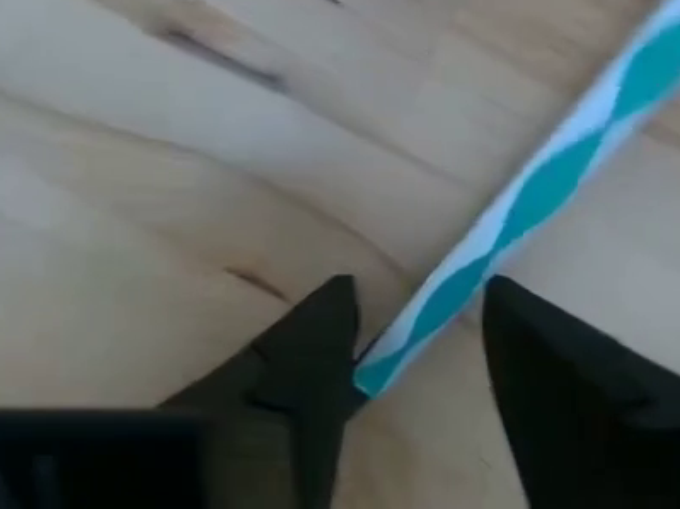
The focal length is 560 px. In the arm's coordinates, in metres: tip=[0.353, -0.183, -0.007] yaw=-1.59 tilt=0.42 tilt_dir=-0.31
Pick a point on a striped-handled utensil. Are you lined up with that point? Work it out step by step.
Striped-handled utensil: pixel (563, 176)
Spot straight below the gripper: (423, 297)
Error right in the picture ≈ 0.025 m
Error up in the picture ≈ 0.023 m
Picture right, in the arm's axes = (cos(yaw), sin(yaw)) = (cos(-1.59), sin(-1.59)) = (-0.019, -1.000)
Picture up, in the arm's axes = (-sin(yaw), cos(yaw)) = (1.000, -0.019)
Move = error right * picture right + error up * picture up = 0.025 * (-0.019, -1.000) + 0.023 * (1.000, -0.019) = (0.023, -0.025) m
New position = tip + move = (0.353, -0.183) + (0.023, -0.025) = (0.376, -0.208) m
Distance to move = sqrt(0.023^2 + (-0.025)^2) = 0.034 m
Lined up (within 0.02 m)? 0.034 >= 0.02, so no
